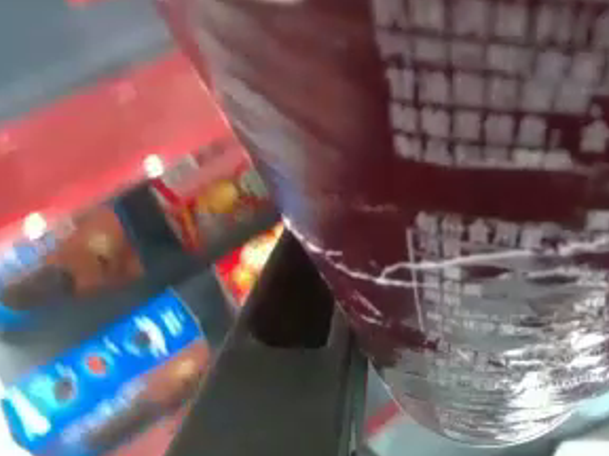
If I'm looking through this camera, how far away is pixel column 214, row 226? 66.6 centimeters
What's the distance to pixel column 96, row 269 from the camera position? 64.8 centimeters
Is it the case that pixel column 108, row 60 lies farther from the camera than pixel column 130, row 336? no
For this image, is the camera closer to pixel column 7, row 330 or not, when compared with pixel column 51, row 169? no
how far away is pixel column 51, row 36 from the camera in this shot 28.0 centimeters
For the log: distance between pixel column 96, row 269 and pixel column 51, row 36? 39.2 centimeters
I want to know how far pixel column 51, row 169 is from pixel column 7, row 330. 42.5 centimeters
